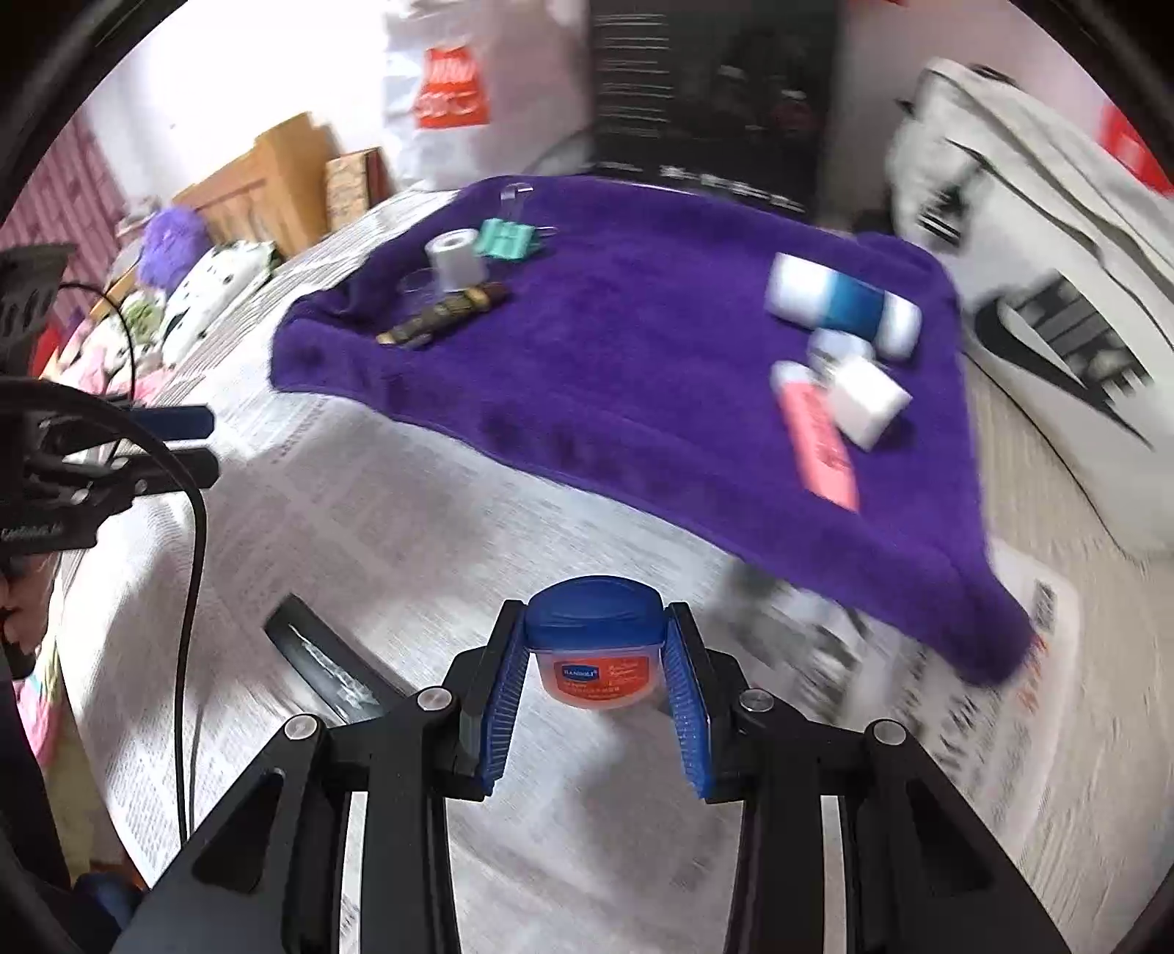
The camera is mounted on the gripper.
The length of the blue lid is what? 3.5 centimeters
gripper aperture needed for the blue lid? 1.9 centimeters
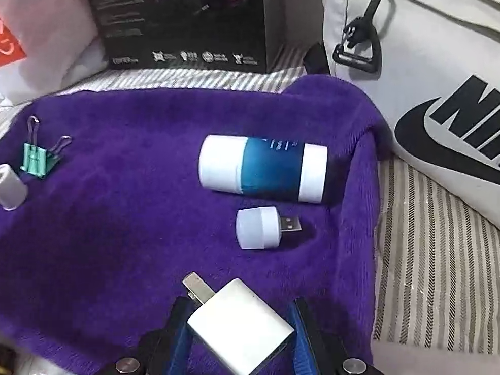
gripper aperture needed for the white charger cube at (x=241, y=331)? 3.0 centimeters
